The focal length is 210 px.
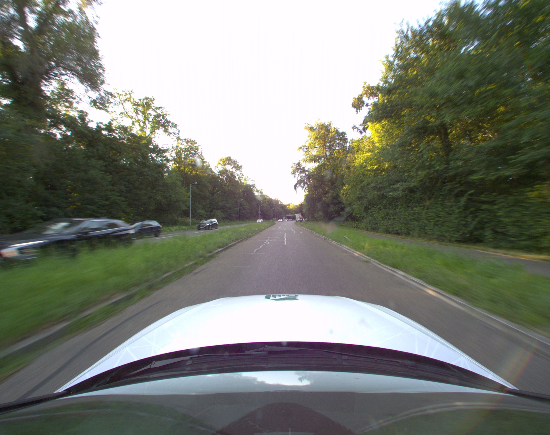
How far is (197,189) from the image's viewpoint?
46.6 m

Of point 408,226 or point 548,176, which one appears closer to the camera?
point 548,176

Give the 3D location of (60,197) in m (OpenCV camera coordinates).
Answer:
(-19.25, -1.60, 18.15)

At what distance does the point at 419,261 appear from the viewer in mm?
6024

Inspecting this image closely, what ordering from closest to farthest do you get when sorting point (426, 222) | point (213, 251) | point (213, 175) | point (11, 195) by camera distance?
1. point (213, 251)
2. point (426, 222)
3. point (11, 195)
4. point (213, 175)

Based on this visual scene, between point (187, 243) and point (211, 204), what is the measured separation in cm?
5133

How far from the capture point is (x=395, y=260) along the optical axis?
599cm

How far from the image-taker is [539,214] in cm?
703

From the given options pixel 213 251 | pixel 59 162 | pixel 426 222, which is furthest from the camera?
pixel 59 162

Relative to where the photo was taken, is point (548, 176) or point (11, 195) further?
point (11, 195)

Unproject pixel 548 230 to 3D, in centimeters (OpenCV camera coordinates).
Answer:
(875, 45, 667)

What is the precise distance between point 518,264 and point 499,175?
3.45 metres

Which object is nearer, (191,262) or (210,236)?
(191,262)

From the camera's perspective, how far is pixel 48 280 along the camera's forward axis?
152 inches

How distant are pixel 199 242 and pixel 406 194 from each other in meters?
13.2

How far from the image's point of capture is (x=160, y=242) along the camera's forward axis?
8183 millimetres

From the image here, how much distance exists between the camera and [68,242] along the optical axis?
17.6 feet

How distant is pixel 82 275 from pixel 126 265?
3.29 ft

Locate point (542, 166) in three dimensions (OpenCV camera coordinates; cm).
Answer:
(876, -164, 683)

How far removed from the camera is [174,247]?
724cm

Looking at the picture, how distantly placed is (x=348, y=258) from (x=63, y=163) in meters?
25.0

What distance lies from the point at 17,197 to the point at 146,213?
13.1 metres

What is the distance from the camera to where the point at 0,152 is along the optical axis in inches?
474
